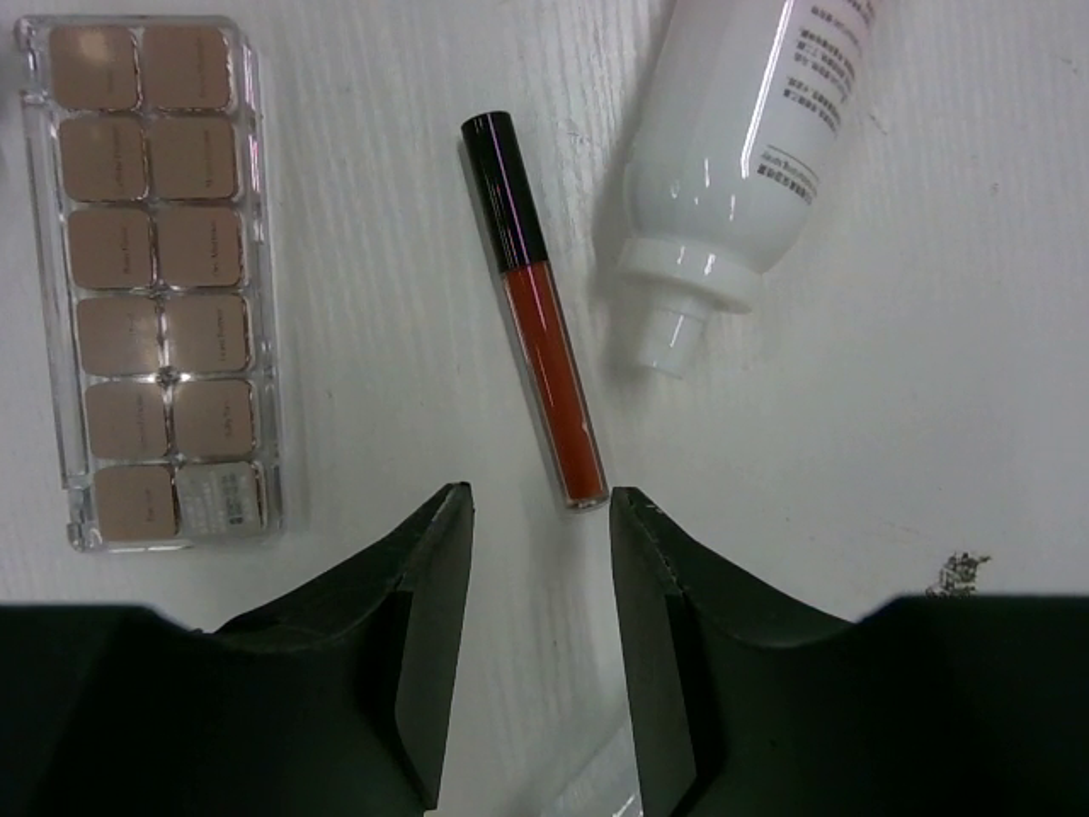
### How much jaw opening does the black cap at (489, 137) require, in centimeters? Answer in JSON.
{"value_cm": 1.2}

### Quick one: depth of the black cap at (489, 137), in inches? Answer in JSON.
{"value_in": 6.5}

